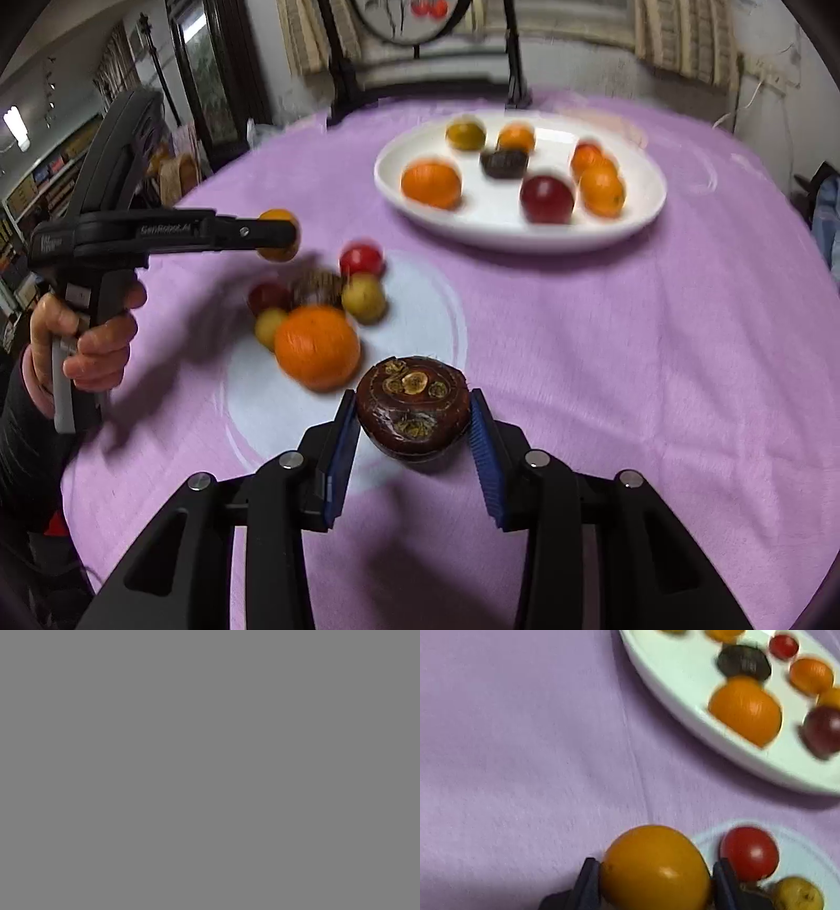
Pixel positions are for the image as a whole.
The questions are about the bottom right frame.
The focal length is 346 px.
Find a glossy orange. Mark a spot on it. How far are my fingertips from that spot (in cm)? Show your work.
Where the fingertips would meet: pixel (655, 868), depth: about 13.1 cm
Glossy orange: pixel (656, 877), depth: about 9.9 cm
Ahead = object depth - fingertip depth = 9.9 - 13.1 = -3.2 cm
Right of the fingertips: about 0.0 cm
Down from the fingertips: about -0.6 cm
Total distance = sqrt(ahead^2 + right^2 + down^2) = sqrt((-3.2)^2 + 0.0^2 + (-0.6)^2) = 3.3 cm
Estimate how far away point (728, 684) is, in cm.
18.7
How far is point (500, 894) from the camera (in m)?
0.120
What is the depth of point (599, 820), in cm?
15.5
